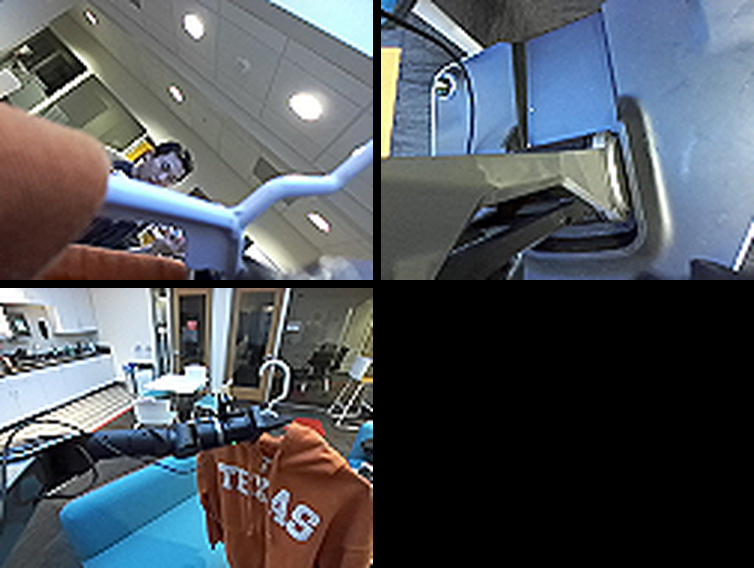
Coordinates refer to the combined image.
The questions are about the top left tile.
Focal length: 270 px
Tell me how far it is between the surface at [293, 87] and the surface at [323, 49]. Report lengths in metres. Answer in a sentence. From the surface at [293, 87] to the surface at [323, 49] it is 0.4 metres.
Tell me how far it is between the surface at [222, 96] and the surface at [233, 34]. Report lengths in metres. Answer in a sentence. From the surface at [222, 96] to the surface at [233, 34] it is 0.7 metres.
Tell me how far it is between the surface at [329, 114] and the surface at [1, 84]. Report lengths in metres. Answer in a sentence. From the surface at [329, 114] to the surface at [1, 84] it is 3.4 metres.
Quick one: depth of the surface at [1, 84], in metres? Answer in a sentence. From where the picture was taken, the surface at [1, 84] is about 3.0 metres away.
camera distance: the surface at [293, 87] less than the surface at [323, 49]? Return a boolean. false
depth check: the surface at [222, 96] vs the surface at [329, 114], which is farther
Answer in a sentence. Of the surface at [222, 96] and the surface at [329, 114], the more distant from the viewpoint is the surface at [222, 96].
